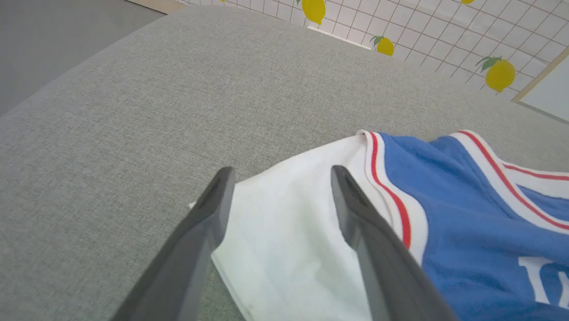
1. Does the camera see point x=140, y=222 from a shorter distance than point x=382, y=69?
yes
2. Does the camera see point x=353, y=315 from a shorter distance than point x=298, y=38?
yes
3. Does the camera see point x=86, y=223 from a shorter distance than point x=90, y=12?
yes
